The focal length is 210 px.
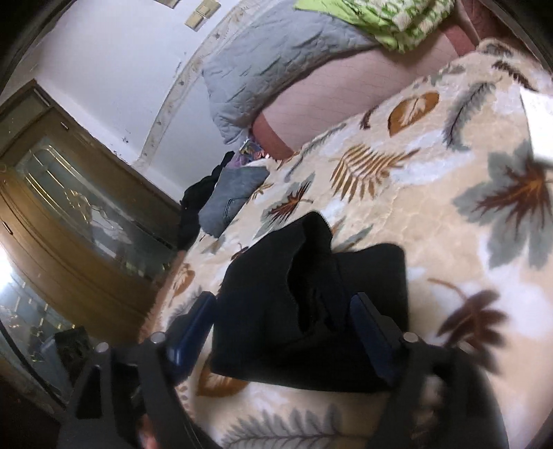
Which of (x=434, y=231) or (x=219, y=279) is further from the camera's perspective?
(x=219, y=279)

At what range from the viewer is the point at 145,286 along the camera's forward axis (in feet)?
3.289

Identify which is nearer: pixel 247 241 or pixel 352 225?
pixel 352 225

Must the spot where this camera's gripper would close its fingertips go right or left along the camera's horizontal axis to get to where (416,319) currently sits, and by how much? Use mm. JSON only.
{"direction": "right", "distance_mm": 107}

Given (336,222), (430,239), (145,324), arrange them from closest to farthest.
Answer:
(430,239), (336,222), (145,324)

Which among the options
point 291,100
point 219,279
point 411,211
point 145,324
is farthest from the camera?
point 145,324

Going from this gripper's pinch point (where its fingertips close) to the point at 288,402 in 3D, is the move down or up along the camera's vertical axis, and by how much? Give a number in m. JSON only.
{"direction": "down", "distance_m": 0.124}

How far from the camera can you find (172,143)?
40.42 inches

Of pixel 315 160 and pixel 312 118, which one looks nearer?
pixel 315 160

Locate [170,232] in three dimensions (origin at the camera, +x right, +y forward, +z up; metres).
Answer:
(-0.704, 1.223, 0.036)

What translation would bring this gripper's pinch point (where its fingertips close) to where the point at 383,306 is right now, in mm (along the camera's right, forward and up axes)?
(81, 22, -19)

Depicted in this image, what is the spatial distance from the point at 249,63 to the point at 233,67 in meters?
0.083

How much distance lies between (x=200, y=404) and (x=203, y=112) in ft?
3.601

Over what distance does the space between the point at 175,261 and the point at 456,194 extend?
0.928m

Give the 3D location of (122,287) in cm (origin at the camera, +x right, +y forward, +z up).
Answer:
(-85.8, 89.1, -27.0)

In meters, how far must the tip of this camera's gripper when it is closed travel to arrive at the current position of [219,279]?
0.333

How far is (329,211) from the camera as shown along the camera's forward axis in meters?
0.307

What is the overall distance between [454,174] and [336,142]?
29.2 cm

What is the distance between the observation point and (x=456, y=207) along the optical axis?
0.157 metres

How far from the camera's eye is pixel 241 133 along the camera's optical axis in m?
0.659

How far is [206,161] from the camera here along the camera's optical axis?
1.091 meters

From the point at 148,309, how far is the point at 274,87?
1.198 metres

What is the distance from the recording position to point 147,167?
3.819ft

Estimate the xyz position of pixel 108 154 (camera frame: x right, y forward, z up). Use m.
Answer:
(-1.132, 0.964, 0.542)

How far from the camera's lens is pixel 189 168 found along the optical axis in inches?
45.34

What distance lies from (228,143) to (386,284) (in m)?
0.678

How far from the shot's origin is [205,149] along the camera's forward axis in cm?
103.1
